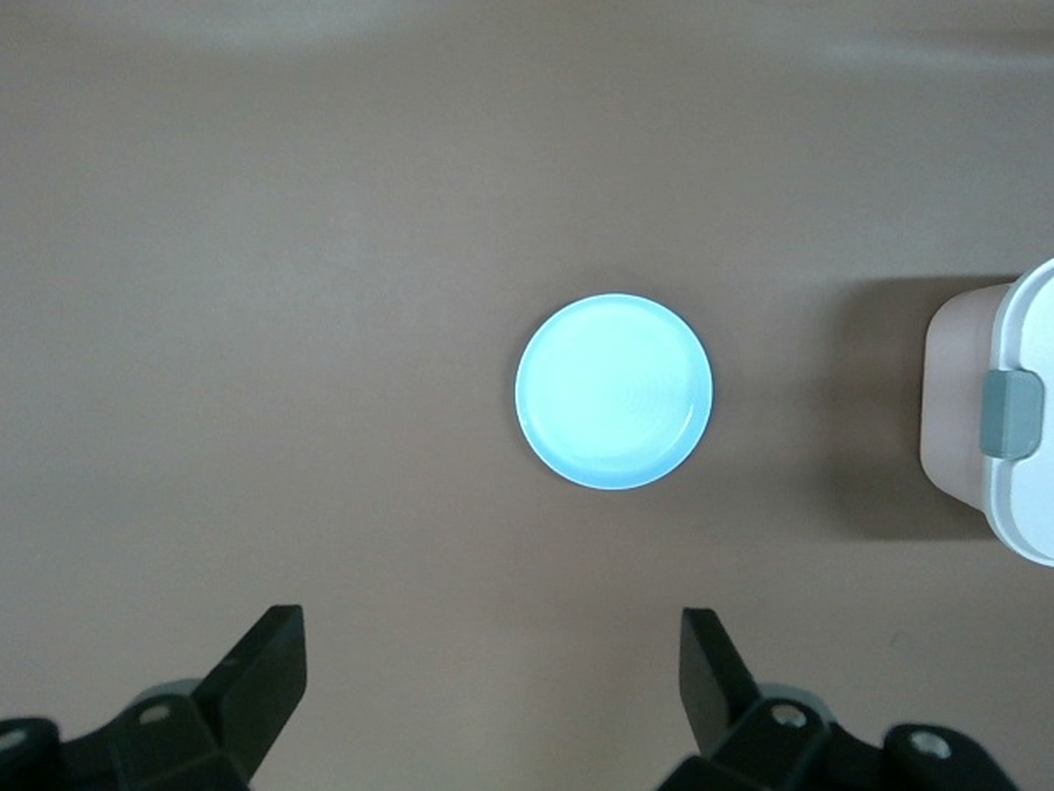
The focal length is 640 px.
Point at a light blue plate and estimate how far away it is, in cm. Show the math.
Position in the image: (613, 378)
Endpoints: (516, 391), (712, 391)
Span in the image = 712 - 516 = 196 px
Physical span: about 18.6 cm
Distance = focal length * physical span / span in the image = 640 * 18.6 / 196 = 60.7 cm
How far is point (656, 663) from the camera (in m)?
0.653
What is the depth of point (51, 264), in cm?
61.8
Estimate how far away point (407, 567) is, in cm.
64.6
